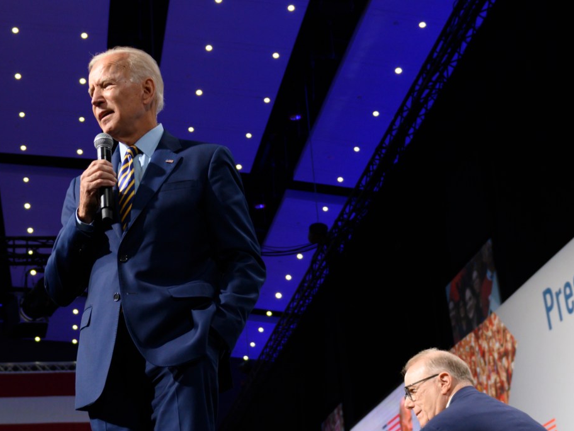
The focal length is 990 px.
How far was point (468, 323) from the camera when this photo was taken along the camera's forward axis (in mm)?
6135

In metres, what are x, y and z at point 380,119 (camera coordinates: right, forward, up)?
(0.74, 8.13, 0.77)

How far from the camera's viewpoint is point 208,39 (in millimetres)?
7507

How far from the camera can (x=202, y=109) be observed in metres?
8.45

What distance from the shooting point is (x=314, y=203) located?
9.53m

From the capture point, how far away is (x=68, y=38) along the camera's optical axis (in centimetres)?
782

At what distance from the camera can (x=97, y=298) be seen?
1690 millimetres

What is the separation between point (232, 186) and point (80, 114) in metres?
7.48

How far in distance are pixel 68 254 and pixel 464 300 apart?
473 cm

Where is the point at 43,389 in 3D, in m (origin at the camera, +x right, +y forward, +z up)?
(-2.98, 11.87, -2.13)

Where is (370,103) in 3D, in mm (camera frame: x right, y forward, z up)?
(640, 7912, 880)

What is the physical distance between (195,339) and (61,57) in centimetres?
692

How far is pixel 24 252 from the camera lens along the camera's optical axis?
10.4 meters

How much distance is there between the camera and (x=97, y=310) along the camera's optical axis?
1.67m

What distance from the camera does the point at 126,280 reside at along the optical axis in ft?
5.34
